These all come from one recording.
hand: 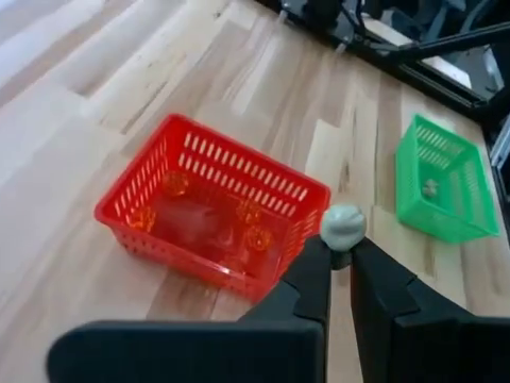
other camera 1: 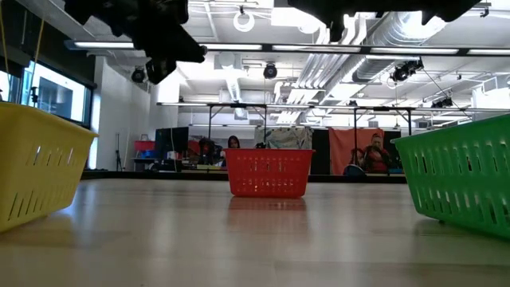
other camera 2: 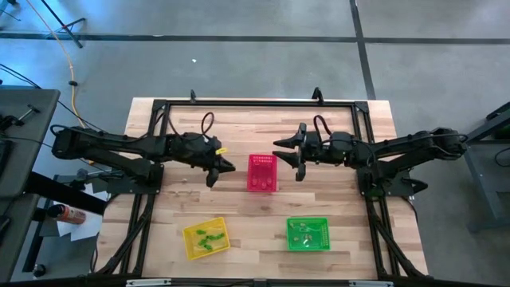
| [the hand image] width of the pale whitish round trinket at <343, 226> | 13 mm. |
